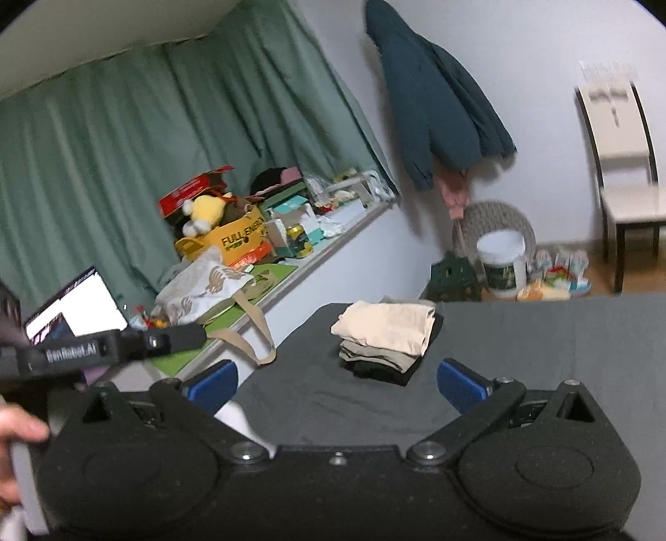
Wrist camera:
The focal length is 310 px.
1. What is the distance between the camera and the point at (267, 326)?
approximately 0.86 meters
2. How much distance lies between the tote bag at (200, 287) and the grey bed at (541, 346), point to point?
approximately 0.96 meters
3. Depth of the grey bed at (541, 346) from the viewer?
approximately 0.50 meters
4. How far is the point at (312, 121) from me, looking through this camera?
approximately 1.32 meters
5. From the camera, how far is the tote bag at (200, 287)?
approximately 0.94 meters
